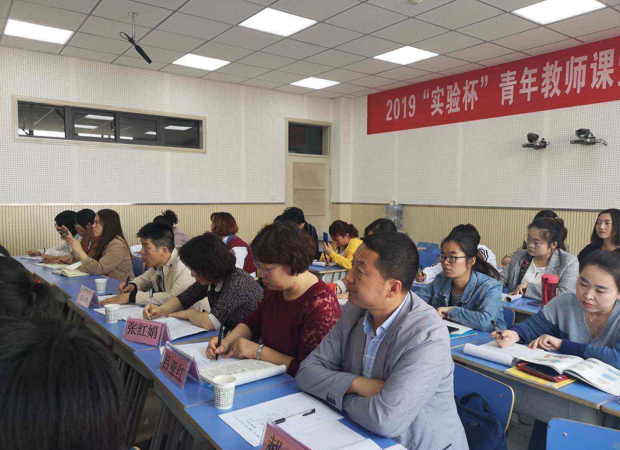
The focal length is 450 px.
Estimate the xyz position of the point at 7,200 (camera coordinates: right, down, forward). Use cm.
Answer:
(-415, -34, 611)

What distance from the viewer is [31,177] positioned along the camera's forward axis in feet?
20.5

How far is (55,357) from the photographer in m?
0.61

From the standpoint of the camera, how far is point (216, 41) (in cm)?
573

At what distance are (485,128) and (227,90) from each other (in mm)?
4328

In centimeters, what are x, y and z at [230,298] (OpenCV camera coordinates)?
(-45, 42, 254)

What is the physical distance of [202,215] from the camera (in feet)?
25.2

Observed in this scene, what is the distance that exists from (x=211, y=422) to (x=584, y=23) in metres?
5.70

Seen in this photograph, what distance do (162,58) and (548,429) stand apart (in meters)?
6.52

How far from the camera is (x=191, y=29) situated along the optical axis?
5297 millimetres

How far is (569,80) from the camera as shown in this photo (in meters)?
5.87

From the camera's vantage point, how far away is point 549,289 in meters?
3.05

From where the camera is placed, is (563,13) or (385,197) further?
(385,197)

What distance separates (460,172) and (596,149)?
77.2 inches

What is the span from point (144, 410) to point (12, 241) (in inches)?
171

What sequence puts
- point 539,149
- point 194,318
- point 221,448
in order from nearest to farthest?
point 221,448
point 194,318
point 539,149

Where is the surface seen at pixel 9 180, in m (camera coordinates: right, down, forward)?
(-4.12, -0.61, 6.12)

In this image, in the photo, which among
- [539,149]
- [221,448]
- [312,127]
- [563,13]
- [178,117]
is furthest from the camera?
[312,127]

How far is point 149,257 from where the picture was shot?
315 cm

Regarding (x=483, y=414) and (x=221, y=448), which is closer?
(x=221, y=448)

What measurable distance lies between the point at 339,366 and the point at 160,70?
259 inches

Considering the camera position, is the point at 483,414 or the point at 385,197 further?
the point at 385,197

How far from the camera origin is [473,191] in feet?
23.1
